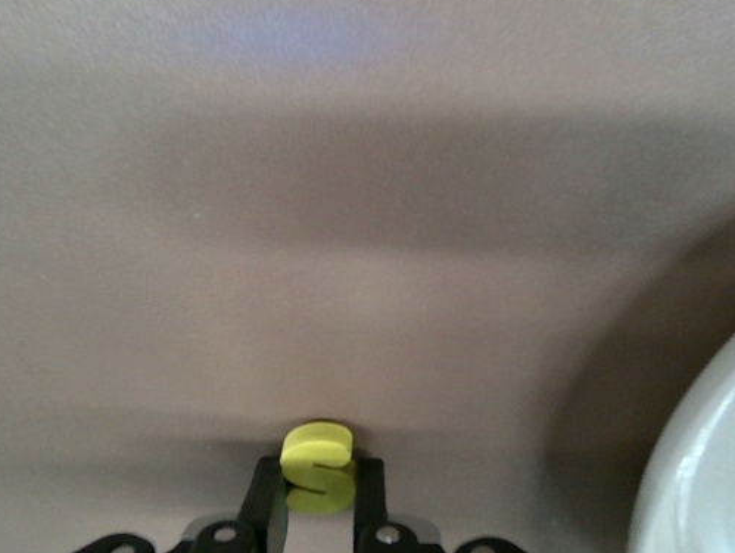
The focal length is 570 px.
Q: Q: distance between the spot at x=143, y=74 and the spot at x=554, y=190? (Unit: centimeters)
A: approx. 9.6 cm
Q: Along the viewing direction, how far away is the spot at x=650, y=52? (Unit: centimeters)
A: approx. 12.4 cm
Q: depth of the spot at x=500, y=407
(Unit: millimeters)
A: approx. 153 mm
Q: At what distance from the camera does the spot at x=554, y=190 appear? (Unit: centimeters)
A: approx. 13.4 cm
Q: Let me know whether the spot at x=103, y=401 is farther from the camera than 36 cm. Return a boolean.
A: false
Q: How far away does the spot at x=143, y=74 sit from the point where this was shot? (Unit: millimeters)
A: approx. 124 mm
